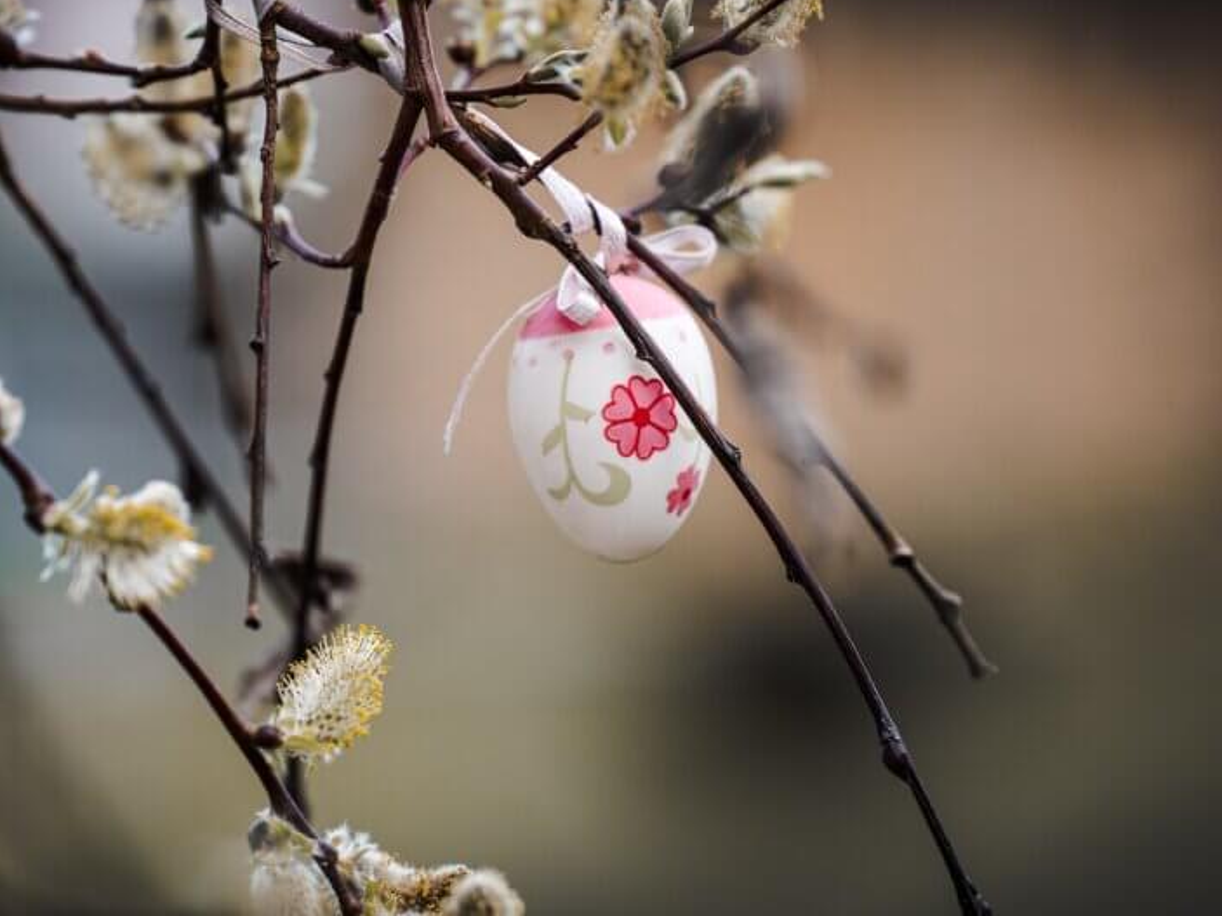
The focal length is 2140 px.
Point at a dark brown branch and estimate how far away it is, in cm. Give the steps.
Pixel: (263, 320)
Endpoints: (252, 628), (268, 18)
Apparent span = √((268 - 252)² + (628 - 18)²) = 610 px
Actual span ≈ 10.7 cm
Distance from the camera = focal length · actual span / apparent span = 2140 · 10.7 / 610 = 37.5 cm
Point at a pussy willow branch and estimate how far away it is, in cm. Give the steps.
Pixel: (332, 384)
Endpoints: (291, 791), (405, 98)
Apparent span = √((405 - 291)² + (791 - 98)²) = 702 px
Actual span ≈ 14.2 cm
Distance from the camera = focal length · actual span / apparent span = 2140 · 14.2 / 702 = 43.3 cm
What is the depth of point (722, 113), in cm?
48.3
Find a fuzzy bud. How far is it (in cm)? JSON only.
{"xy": [624, 65], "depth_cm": 38.8}
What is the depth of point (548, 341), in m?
0.462
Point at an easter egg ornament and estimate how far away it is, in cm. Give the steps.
Pixel: (605, 386)
Endpoints: (595, 199), (616, 560)
Apparent span = √((616 - 595)² + (560 - 199)²) = 362 px
Actual span ≈ 7.8 cm
Distance from the camera = focal length · actual span / apparent span = 2140 · 7.8 / 362 = 46.1 cm
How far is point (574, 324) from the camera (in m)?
0.459
